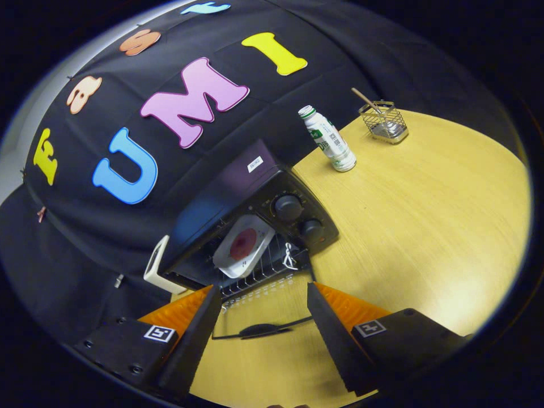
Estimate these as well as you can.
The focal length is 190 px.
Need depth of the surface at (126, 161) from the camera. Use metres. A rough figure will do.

0.58

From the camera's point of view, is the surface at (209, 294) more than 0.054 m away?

Yes

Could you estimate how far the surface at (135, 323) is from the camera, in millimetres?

54

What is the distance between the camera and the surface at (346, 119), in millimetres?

704

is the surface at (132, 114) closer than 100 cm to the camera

Yes

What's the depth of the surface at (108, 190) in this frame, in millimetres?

593

